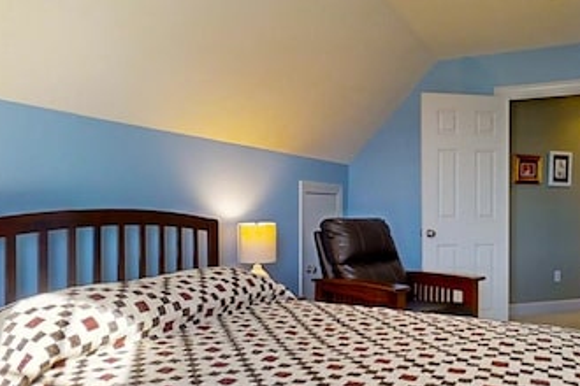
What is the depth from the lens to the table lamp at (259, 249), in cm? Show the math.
Edge pixels: (265, 221), (265, 277)
True size parallel to the image plane: about 32.4 cm
Apparent size = 277 - 221 = 56 px
Focal length: about 530 px
Distance = focal length * true size / apparent size = 530 * 32.4 / 56 = 306.6 cm
